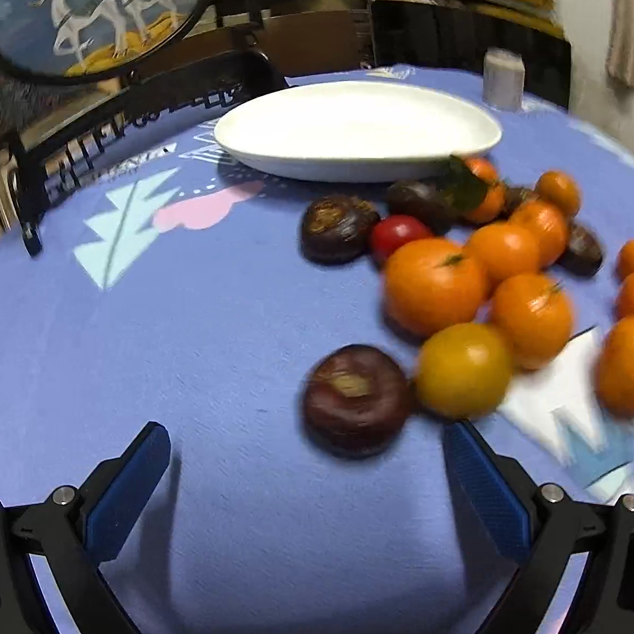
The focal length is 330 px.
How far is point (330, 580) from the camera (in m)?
0.09
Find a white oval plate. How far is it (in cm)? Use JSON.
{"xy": [342, 130], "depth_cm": 28.1}
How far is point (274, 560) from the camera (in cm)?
9.5
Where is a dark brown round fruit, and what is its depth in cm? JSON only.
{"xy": [358, 399], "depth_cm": 11.2}
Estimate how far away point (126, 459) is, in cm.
8.0
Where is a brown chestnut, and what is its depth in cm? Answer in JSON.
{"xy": [583, 257], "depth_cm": 14.4}
